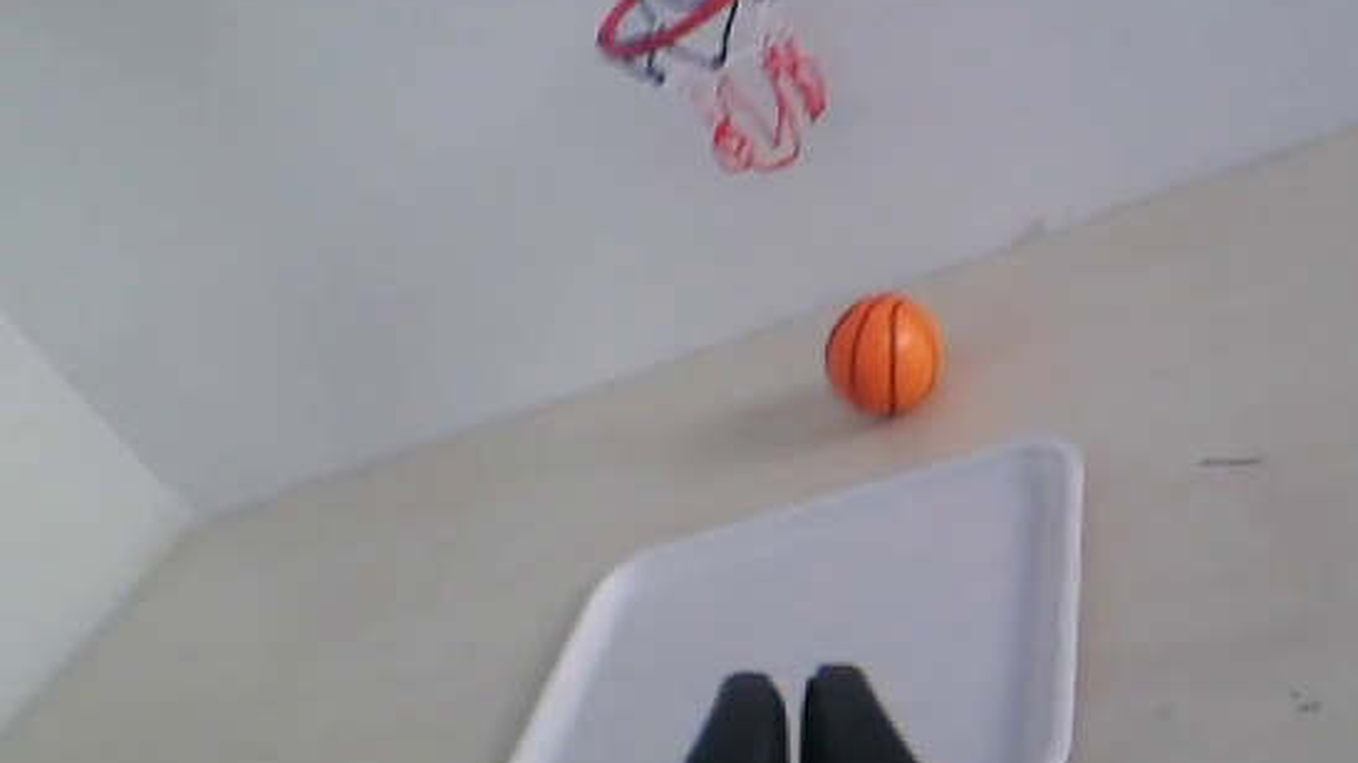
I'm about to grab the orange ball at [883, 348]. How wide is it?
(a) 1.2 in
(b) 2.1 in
b
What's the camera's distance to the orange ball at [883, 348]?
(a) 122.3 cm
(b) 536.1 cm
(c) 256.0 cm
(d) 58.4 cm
d
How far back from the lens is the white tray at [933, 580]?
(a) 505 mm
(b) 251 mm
a
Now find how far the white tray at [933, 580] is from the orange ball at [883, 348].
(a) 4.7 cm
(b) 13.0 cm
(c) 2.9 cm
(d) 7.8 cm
b
